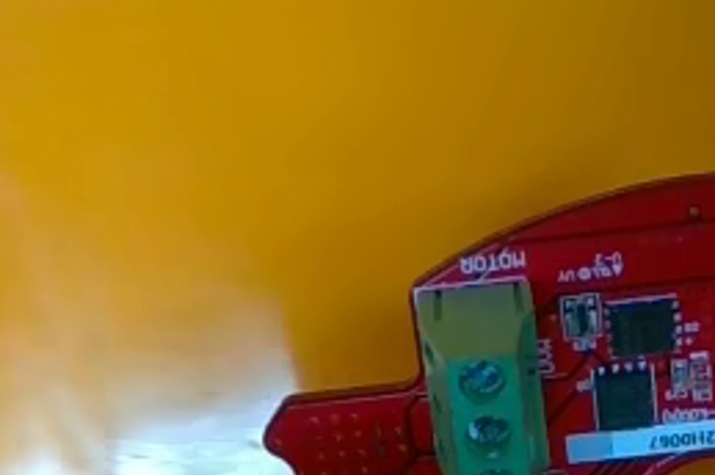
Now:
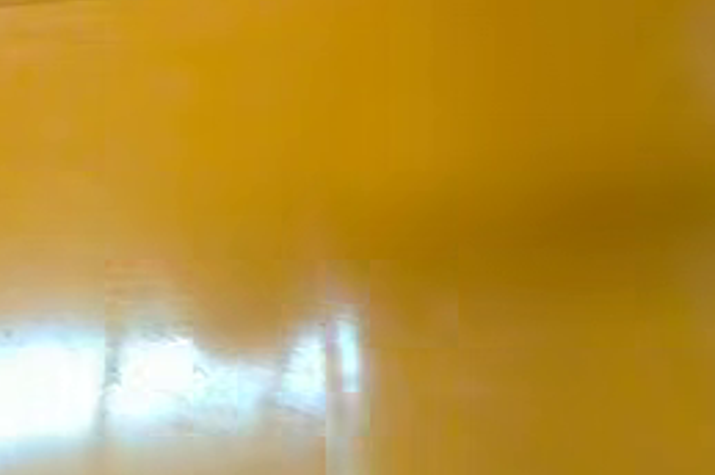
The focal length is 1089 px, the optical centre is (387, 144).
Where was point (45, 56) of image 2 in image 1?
out of view
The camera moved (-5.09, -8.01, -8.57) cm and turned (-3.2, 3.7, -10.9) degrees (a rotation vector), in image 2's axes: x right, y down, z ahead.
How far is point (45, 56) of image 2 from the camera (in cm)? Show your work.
Same point in image 1: out of view, so can't triangulate
Depth by eye: about 15.7 cm
